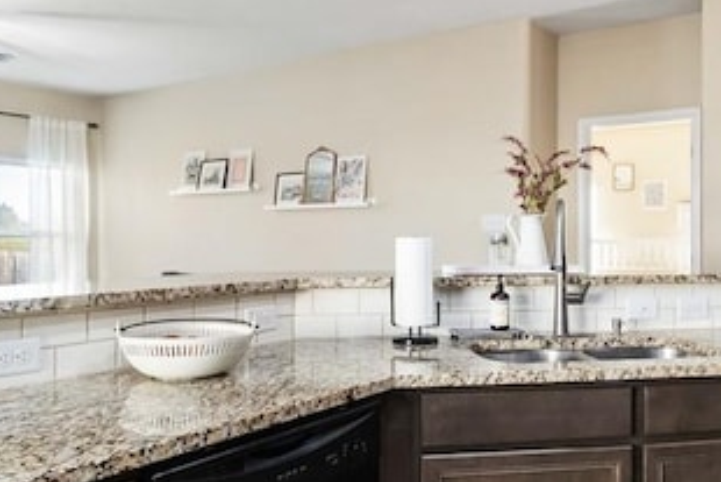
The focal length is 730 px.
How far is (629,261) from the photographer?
5.82 meters

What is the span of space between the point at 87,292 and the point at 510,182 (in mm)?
3466

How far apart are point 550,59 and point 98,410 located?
434 centimetres

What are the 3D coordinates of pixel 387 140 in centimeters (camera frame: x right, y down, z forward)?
(22, -75, 551)

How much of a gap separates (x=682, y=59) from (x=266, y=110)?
339 centimetres

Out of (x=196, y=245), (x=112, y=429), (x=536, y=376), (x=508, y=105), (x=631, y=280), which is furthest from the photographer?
(x=196, y=245)

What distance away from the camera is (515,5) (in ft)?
14.9

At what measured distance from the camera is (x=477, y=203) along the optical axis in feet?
16.4

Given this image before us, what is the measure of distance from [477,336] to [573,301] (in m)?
0.38

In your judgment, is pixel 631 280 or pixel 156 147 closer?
pixel 631 280

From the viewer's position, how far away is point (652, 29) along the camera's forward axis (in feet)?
15.4

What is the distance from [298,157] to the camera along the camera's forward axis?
6139mm

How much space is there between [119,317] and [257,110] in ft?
15.4

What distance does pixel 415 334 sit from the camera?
2298 millimetres

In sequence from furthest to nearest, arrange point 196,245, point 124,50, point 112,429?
1. point 196,245
2. point 124,50
3. point 112,429

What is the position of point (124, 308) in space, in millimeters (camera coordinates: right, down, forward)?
(-596, 175, 1928)

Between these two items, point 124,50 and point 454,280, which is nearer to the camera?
point 454,280

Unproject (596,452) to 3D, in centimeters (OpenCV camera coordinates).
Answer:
(62, 55, 183)

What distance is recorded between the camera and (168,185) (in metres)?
7.22

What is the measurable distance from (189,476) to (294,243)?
16.2 ft

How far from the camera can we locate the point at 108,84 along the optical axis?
7188 millimetres

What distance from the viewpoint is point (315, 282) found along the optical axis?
243cm
